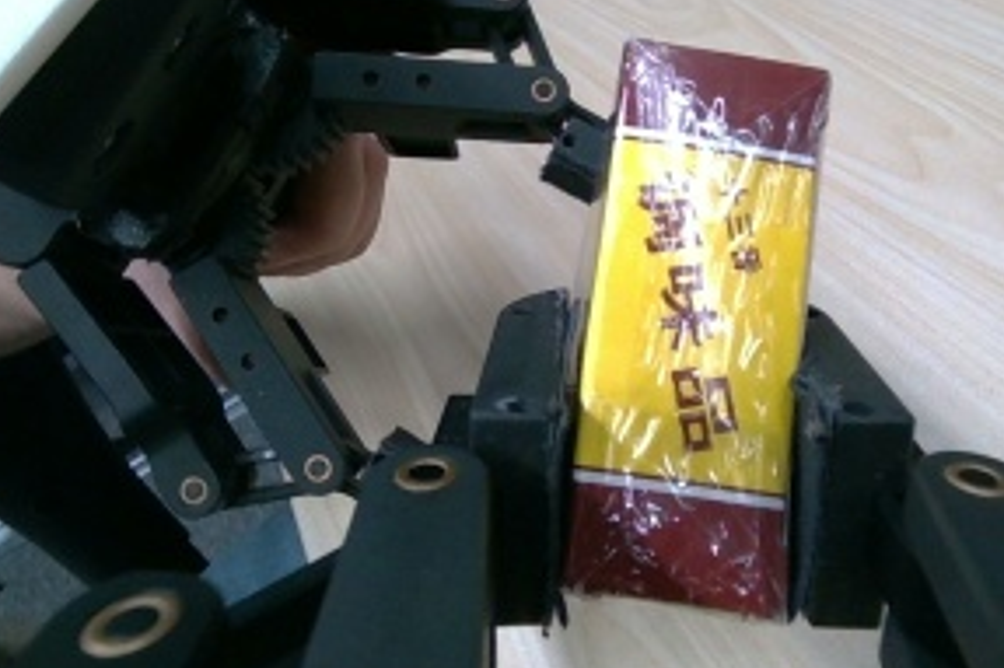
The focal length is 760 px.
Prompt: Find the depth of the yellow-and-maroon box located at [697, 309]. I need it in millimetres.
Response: Roughly 85 mm from the viewpoint.

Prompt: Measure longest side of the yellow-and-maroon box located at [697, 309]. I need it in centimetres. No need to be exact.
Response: around 6 cm

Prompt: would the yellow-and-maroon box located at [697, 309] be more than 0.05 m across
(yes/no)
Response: No.

